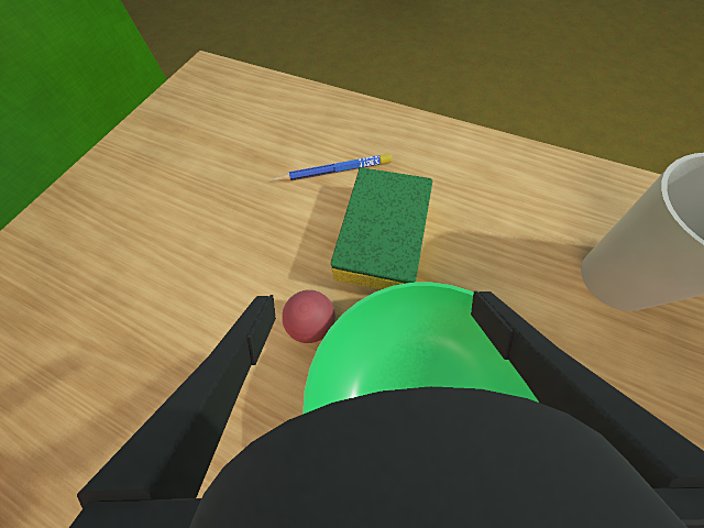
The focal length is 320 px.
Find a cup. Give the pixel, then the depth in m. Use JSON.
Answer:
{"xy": [653, 244], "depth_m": 0.204}

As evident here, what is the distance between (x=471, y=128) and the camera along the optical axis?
373 millimetres

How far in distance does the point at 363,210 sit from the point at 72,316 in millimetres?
283

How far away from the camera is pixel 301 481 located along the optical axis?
33 millimetres

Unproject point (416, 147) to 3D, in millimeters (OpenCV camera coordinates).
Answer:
(74, -133, 363)

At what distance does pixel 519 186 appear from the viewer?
1.089 feet

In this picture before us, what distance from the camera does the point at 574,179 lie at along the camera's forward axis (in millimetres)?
332

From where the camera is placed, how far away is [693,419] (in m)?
0.23

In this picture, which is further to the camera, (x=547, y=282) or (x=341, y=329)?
(x=547, y=282)

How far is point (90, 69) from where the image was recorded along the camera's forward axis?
1.542ft

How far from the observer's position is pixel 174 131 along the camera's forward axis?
39.3 cm

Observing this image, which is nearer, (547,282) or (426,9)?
(547,282)

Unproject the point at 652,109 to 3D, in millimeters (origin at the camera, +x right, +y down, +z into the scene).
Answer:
(1384, -711, 1456)

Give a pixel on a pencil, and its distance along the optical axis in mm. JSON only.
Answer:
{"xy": [336, 167], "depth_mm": 343}

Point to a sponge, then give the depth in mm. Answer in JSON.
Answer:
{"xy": [382, 230], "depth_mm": 278}

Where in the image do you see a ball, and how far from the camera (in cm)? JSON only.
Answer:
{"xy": [308, 316], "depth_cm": 23.6}

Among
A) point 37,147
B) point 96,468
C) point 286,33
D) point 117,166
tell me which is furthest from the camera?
point 286,33

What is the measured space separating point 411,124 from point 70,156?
1.696 ft

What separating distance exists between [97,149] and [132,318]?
24.1 cm

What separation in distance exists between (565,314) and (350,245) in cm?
19.3

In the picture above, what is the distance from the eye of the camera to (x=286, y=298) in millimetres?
287
